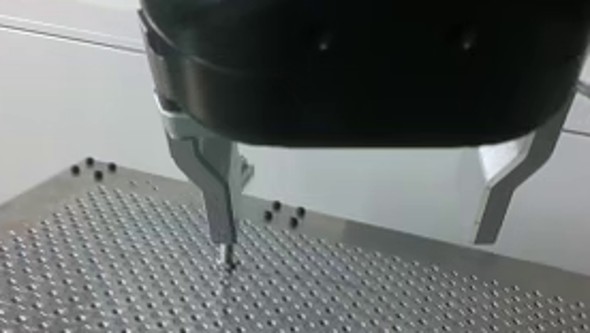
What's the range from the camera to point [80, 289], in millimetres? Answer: ~551 millimetres.
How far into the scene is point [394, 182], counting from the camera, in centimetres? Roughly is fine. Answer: ~117 centimetres.
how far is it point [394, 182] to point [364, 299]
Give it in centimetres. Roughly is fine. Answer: ~60 centimetres.
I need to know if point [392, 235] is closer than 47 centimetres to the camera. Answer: No.
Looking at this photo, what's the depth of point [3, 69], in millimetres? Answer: ~1347 millimetres.
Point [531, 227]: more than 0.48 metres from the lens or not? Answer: Yes.
